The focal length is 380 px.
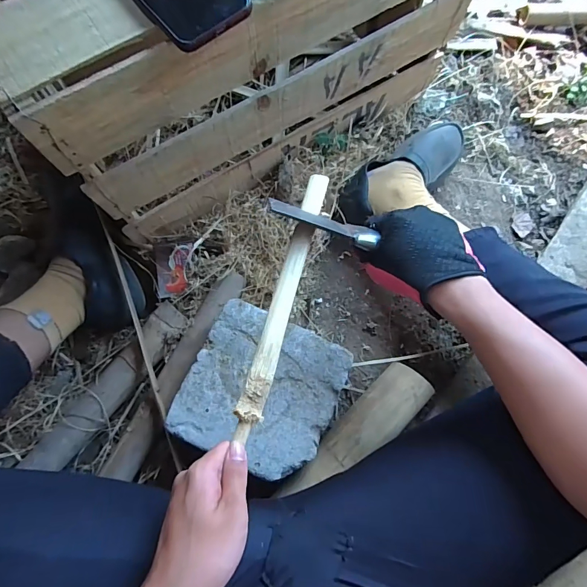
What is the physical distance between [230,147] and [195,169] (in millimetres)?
57

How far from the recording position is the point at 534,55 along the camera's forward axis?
0.745m

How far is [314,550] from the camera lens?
35.6cm

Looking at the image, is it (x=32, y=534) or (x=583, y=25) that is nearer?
(x=32, y=534)

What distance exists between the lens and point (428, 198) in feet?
1.875

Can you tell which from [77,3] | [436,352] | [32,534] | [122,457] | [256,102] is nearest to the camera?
[32,534]

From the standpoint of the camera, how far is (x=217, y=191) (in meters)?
0.615

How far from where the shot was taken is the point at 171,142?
0.462m

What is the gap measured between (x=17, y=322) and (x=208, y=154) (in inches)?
12.73

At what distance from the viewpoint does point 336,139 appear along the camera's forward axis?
644mm

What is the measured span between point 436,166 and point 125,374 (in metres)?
0.594

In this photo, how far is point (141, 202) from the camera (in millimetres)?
527

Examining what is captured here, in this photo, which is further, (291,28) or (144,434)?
(144,434)

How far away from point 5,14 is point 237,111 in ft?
0.773

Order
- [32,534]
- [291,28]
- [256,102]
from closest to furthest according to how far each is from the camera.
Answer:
[32,534] < [291,28] < [256,102]

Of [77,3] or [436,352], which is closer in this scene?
[77,3]

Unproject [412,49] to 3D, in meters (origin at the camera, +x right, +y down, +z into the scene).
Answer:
(0.176, -0.365, 0.570)

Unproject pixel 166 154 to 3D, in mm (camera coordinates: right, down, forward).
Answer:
(-158, -173, 470)

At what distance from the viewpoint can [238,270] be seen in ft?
2.004

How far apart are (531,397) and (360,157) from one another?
0.454 metres

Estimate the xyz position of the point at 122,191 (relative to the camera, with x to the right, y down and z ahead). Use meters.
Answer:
(-0.218, -0.131, 0.483)

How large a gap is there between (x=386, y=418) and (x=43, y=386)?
1.715 ft

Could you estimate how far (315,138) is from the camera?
63.9 centimetres
